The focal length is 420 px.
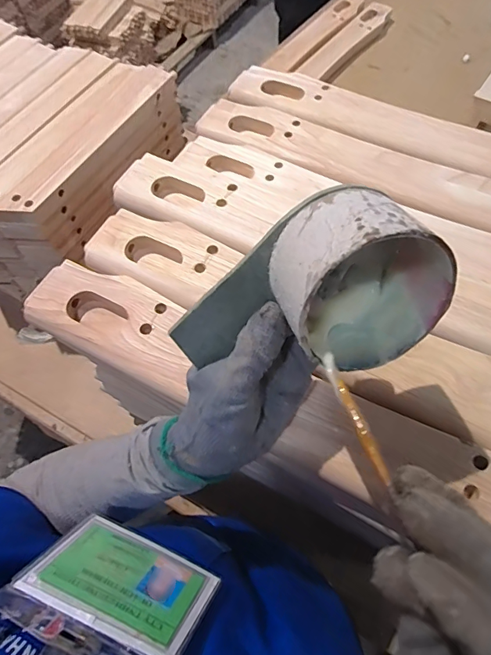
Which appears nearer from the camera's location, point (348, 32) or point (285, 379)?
point (285, 379)

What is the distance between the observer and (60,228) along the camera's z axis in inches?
19.96

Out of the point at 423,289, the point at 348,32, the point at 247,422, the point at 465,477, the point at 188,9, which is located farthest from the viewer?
the point at 188,9

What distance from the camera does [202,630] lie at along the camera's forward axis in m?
0.24

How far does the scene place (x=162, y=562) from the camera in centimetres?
26.7

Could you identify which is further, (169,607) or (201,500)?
(201,500)

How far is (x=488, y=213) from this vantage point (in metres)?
0.43

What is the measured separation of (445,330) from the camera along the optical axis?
344mm

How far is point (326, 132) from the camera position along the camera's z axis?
49.8 cm

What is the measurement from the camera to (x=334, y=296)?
0.827 ft

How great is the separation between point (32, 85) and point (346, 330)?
0.57 metres

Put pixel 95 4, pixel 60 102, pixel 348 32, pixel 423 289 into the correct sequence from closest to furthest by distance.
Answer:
pixel 423 289
pixel 60 102
pixel 348 32
pixel 95 4

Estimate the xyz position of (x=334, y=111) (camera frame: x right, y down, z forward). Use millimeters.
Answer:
(109, -264, 510)

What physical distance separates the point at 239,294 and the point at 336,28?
3.483 feet

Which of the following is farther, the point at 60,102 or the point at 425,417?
the point at 60,102

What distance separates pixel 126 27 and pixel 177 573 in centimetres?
190.8

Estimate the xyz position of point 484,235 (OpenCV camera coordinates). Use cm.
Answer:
(23.8, -9.2, 41.4)

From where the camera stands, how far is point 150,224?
409mm

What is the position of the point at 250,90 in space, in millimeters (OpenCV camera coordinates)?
(7, -306, 543)

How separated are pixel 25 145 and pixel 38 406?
37.3 cm

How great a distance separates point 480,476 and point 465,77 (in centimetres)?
95.5

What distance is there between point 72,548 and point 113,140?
0.45 metres

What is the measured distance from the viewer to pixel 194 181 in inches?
16.90
